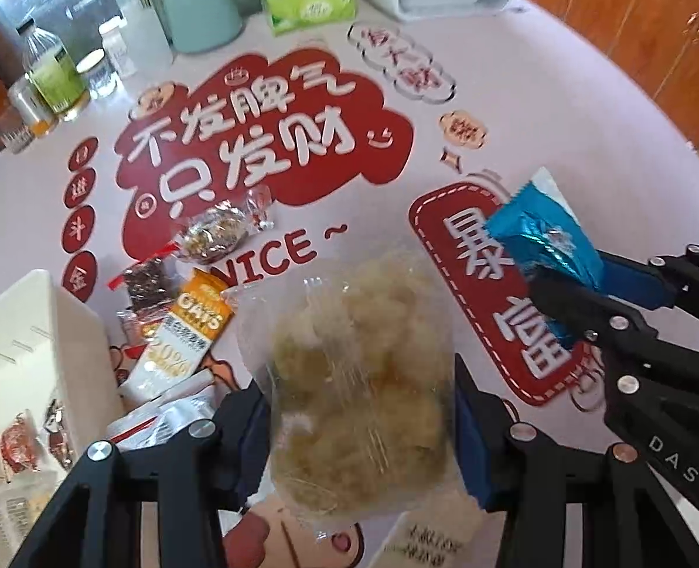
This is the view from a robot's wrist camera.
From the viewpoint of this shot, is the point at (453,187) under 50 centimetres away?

yes

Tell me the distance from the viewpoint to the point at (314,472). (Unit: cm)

10 centimetres

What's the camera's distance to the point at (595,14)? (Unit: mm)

1144 millimetres

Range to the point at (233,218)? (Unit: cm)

29 centimetres

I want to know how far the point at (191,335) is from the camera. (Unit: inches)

10 inches

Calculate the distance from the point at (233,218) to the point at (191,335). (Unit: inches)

4 inches

